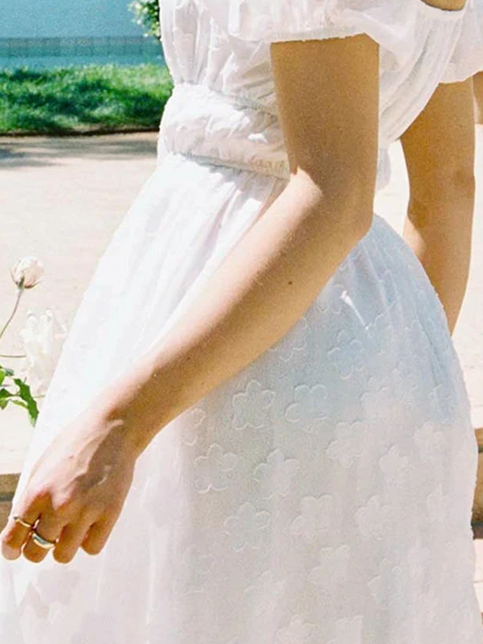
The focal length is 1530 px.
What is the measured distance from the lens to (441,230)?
1582 mm

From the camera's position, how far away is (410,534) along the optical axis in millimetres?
1346

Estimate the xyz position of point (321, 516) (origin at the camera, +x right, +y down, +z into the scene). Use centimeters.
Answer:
(7, 17, 130)

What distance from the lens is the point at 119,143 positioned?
8.55 meters

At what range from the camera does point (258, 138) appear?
1.31 metres

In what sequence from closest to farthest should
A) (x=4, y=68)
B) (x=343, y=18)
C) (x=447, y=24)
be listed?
(x=343, y=18), (x=447, y=24), (x=4, y=68)

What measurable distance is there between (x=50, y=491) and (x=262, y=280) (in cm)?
23

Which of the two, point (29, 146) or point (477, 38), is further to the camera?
point (29, 146)

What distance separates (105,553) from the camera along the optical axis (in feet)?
4.41

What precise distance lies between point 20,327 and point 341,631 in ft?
9.09

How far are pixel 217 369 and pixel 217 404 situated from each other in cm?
11

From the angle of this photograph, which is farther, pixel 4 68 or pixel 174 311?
pixel 4 68

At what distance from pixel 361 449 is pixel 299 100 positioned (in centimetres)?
31

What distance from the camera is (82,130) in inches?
353

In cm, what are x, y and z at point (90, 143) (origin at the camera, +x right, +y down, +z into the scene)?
(-85, -100, 856)

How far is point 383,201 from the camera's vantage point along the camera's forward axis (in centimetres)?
658

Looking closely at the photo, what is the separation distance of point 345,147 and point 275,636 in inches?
17.0

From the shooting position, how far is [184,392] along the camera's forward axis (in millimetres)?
1173

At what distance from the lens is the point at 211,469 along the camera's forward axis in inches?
51.1

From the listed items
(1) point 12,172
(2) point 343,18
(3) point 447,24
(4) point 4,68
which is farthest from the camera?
(4) point 4,68

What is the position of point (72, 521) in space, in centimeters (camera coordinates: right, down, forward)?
(-13, 15, 115)

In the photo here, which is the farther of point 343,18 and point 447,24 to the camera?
point 447,24

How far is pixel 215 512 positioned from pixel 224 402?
0.31ft
